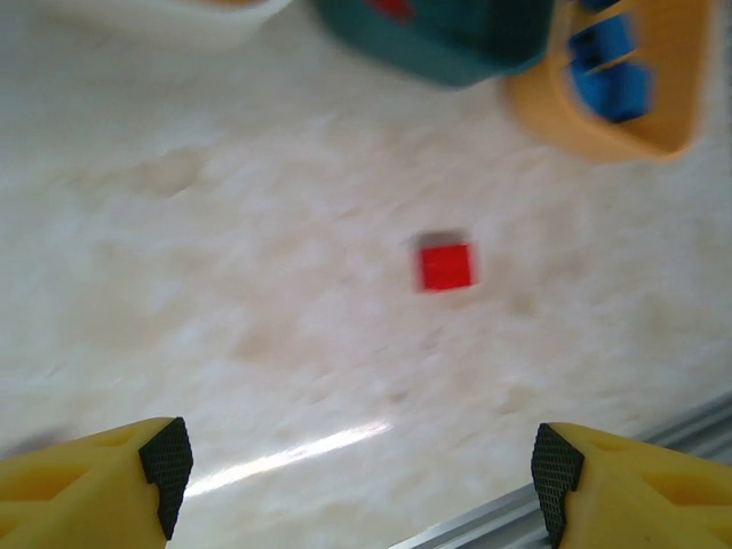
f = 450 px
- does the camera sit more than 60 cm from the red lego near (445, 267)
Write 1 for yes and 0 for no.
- 0
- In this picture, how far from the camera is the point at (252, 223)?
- Around 28.2 cm
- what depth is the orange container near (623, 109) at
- Around 37.7 cm
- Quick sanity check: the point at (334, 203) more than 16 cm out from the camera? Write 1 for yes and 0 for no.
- 1
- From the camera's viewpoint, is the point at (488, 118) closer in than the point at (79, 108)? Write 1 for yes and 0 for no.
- 0
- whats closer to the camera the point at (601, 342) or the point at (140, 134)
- The point at (140, 134)
